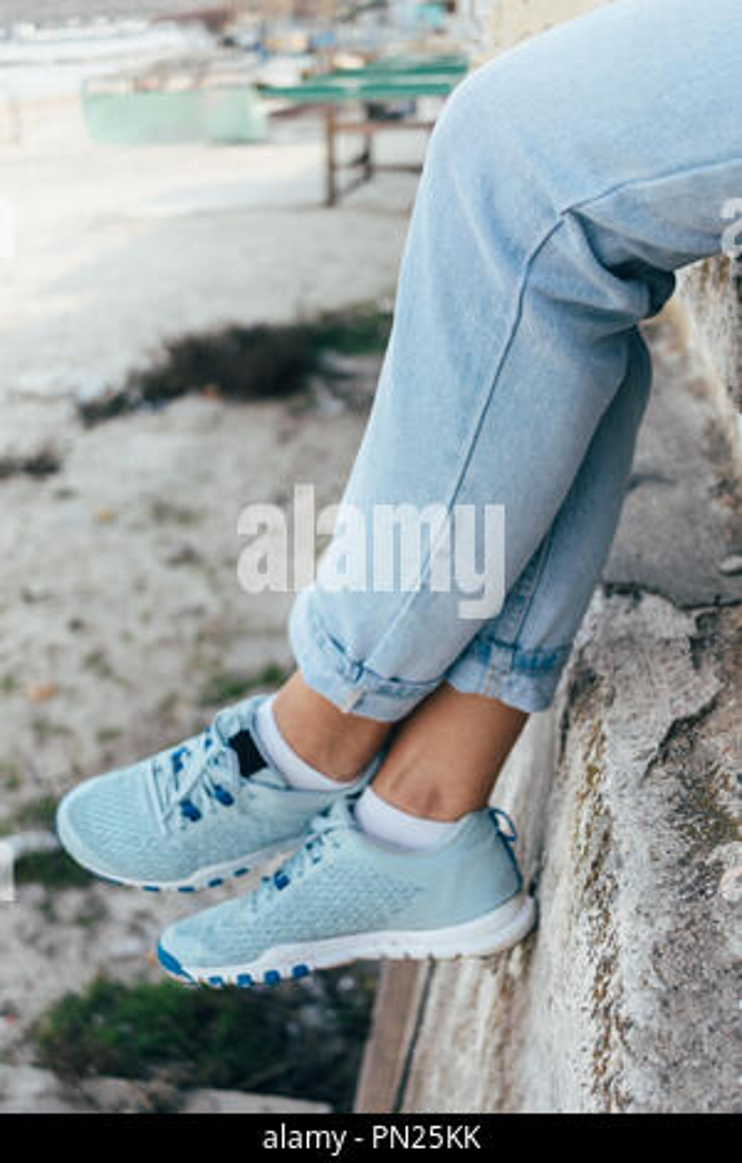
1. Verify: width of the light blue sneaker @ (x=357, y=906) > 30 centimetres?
no
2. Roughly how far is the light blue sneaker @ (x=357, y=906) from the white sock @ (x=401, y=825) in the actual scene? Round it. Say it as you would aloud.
six centimetres
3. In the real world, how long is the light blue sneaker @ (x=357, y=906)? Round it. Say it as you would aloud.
twenty-five centimetres
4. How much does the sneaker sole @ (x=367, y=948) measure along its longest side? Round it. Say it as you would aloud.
twenty-six centimetres
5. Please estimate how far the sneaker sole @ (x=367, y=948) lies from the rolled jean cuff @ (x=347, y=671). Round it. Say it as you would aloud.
twenty centimetres
